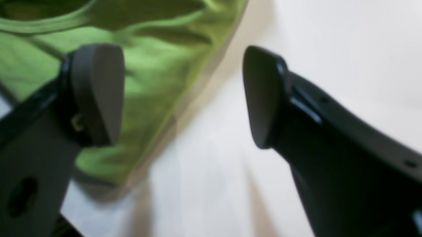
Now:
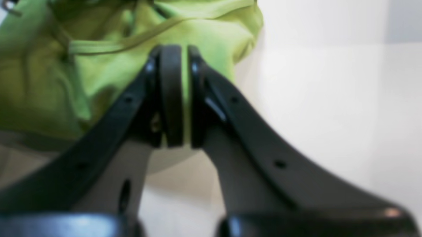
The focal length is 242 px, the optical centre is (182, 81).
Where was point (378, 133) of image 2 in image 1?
out of view
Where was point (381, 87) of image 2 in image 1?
out of view
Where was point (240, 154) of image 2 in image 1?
on the gripper
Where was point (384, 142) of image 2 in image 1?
out of view
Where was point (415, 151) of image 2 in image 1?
out of view
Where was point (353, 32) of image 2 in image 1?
out of view
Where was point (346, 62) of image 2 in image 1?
out of view
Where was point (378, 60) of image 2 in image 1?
out of view
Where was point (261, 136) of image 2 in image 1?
on the gripper
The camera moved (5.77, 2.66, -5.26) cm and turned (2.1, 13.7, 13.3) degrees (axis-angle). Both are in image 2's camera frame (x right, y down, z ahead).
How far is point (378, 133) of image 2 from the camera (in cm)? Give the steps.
Same point in image 1: out of view, so can't triangulate
Depth by eye ≈ 23.2 cm
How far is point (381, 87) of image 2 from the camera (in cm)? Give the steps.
Same point in image 1: out of view, so can't triangulate
Depth by eye ≈ 25.0 cm
